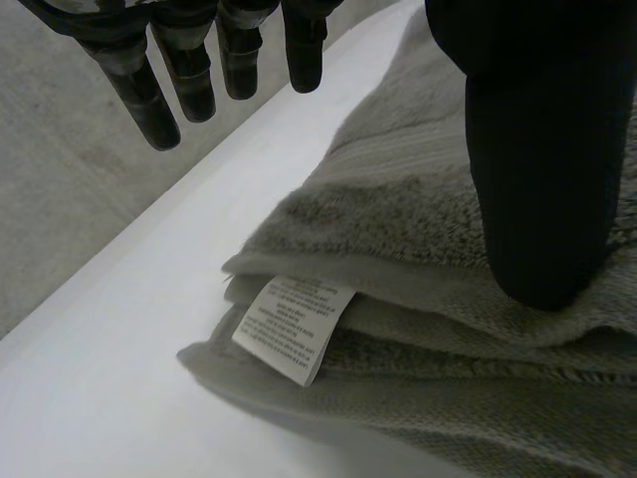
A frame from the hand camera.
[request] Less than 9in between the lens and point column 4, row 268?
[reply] Nope.
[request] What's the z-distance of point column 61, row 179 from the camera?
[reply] About 566mm from the camera.
